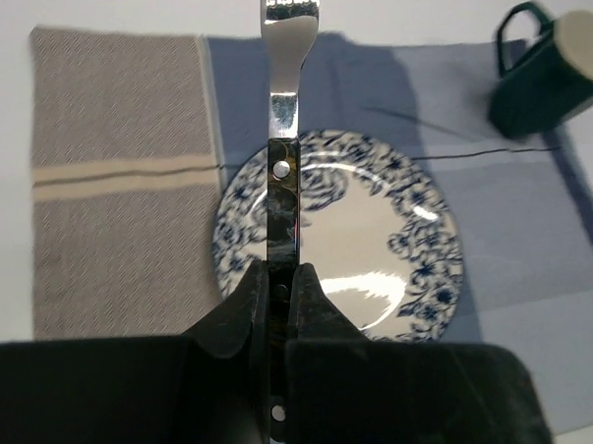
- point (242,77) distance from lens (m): 0.367
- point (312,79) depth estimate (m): 0.381
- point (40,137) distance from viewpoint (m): 0.313
